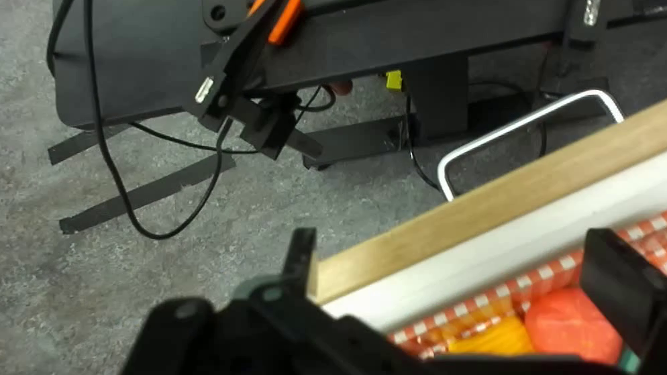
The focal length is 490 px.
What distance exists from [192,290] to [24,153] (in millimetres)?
609

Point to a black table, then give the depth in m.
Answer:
(134, 43), 0.376 m

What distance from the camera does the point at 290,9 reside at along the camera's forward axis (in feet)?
1.008

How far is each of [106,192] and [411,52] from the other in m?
1.120

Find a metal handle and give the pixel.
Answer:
[523, 123]

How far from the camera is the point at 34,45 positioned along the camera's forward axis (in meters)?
1.346

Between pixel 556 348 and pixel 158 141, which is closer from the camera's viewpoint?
pixel 556 348

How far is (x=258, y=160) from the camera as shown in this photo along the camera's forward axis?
1.128 metres

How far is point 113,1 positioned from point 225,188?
0.774 m

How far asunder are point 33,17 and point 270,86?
52.83 inches

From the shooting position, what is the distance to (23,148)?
131.9cm

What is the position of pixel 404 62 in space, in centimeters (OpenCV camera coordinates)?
(4.4, -7.8, 30.5)

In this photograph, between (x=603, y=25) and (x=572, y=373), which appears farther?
(x=603, y=25)

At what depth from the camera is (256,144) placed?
39.0 cm

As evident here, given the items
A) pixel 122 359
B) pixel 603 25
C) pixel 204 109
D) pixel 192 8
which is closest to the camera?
pixel 603 25

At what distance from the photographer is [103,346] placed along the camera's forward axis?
3.920 feet

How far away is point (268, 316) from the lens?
109mm

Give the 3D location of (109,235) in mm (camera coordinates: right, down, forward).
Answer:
(-544, 117, 1217)

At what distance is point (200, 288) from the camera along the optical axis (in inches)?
44.71
